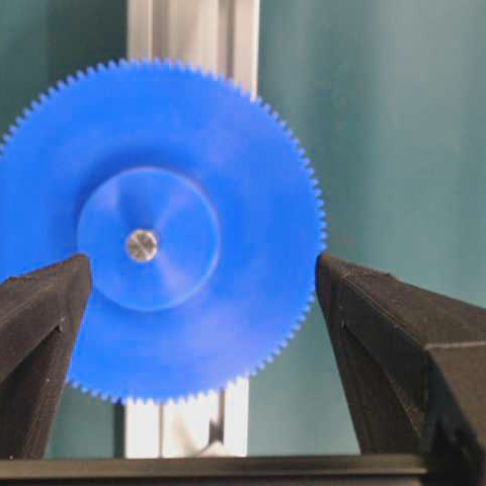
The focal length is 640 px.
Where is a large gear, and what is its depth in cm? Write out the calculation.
Position in the image: (149, 167)
Opposite edges: (43, 94), (267, 360)
Apparent span = √((267 - 43)² + (360 - 94)²) = 348 px
Physical span ≈ 15.0 cm
Depth = focal length · physical span / apparent span = 640 · 15.0 / 348 = 27.6 cm
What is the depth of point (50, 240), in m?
0.277
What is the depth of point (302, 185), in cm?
27.4
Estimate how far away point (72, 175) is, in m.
0.274
